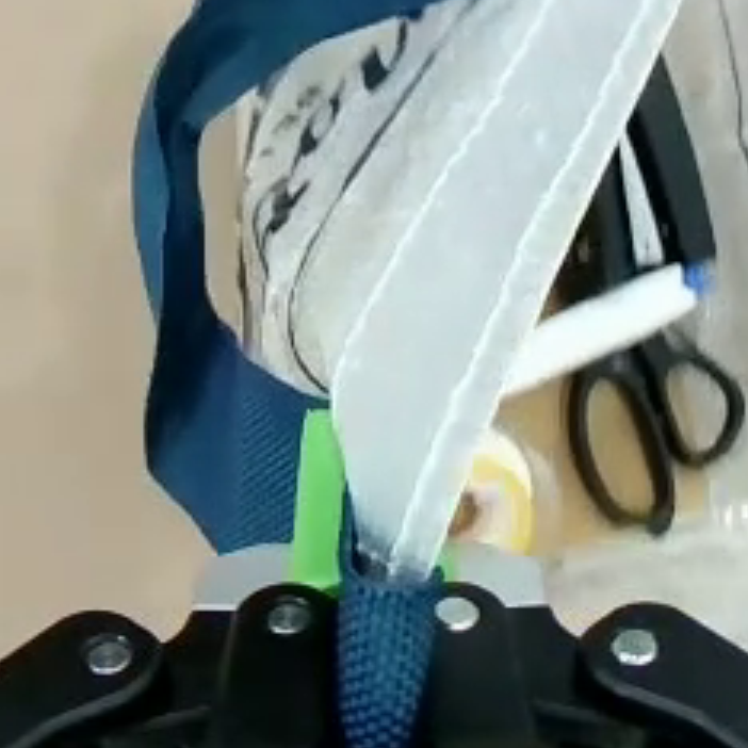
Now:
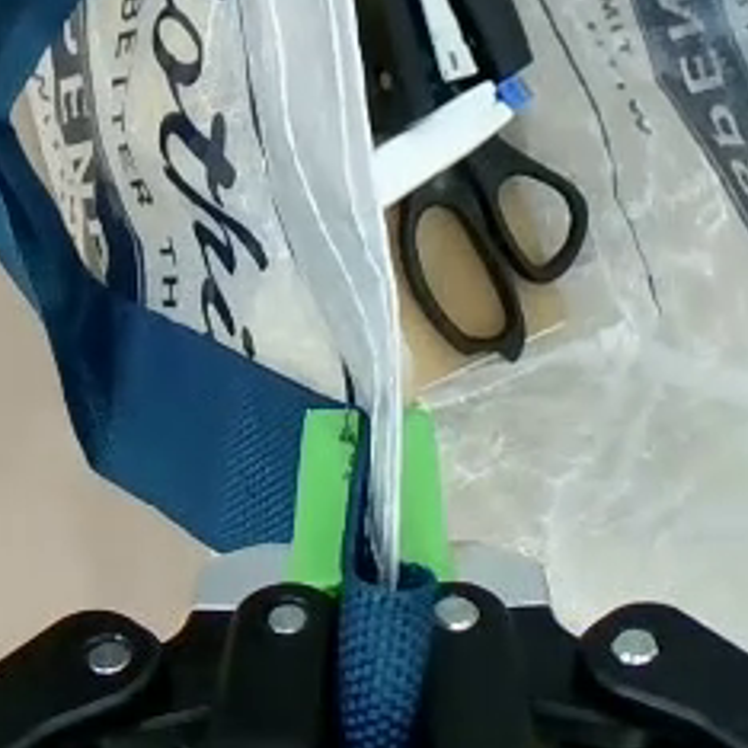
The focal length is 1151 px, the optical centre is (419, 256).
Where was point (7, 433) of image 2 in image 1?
hidden
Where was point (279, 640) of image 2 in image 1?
on the gripper
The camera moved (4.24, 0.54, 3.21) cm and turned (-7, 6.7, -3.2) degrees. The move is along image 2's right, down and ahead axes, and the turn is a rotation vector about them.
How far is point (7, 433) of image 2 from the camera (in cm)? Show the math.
Same point in image 1: hidden, so can't triangulate
Depth by eye ~ 38.0 cm
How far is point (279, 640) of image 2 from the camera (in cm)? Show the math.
Same point in image 1: it moves with the camera, so can't triangulate
Depth by eye ~ 10.8 cm
